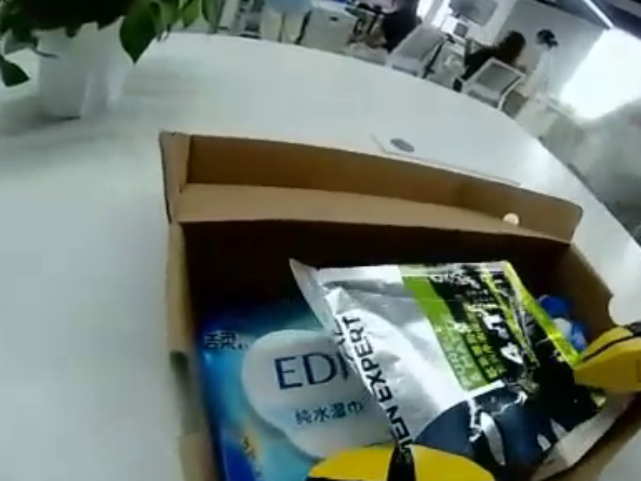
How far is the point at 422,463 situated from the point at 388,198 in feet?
0.930

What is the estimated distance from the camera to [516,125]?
1.011 meters

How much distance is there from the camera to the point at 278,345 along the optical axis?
175 mm

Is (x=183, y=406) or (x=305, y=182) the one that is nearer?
(x=183, y=406)

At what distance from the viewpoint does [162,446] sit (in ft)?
0.488

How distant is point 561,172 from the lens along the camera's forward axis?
30.85 inches

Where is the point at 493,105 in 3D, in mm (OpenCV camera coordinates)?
(1468, -1266, 2712)

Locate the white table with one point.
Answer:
(5, 350)

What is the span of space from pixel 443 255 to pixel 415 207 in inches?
5.30

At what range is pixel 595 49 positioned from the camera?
340.4cm

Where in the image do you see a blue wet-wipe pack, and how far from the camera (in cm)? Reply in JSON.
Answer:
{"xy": [273, 400], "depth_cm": 15.2}

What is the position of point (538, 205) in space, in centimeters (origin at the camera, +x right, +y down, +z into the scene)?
(20.4, -3.9, 28.6)

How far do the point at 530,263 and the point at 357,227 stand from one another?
0.164 metres

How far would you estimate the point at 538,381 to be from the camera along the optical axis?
0.454 feet

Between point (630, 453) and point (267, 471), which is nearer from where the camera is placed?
point (267, 471)

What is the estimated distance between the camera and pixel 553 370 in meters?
0.145

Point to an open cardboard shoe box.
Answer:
[355,205]

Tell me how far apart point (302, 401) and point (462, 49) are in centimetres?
379.6

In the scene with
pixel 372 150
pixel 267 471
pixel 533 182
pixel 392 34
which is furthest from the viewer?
pixel 392 34

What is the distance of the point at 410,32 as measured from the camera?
213.8 cm
